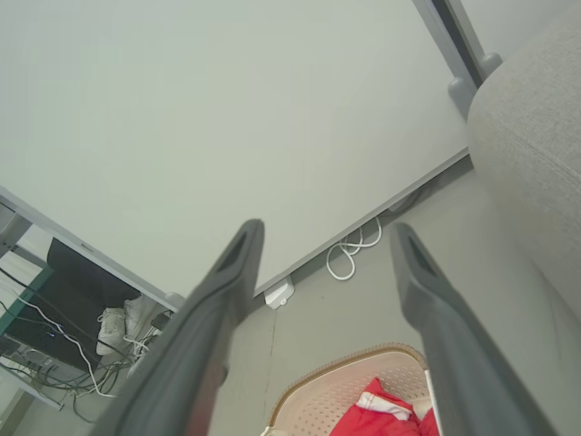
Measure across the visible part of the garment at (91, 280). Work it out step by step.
Physical size ≈ 41.0 cm
Opposite edges: (48, 252), (124, 301)
Size in pixels = √((124 − 48)² + (301 − 252)²) = 90 px
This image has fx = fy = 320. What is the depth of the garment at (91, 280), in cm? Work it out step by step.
Depth = focal length × physical size ÷ size in pixels = 320 × 41.0 ÷ 90 = 145.8 cm
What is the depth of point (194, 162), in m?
0.733
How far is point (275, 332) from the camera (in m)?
0.905
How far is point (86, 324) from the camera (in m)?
1.480
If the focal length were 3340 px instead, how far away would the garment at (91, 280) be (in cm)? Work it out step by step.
Depth = focal length × physical size ÷ size in pixels = 3340 × 41.0 ÷ 90 = 1521.6 cm
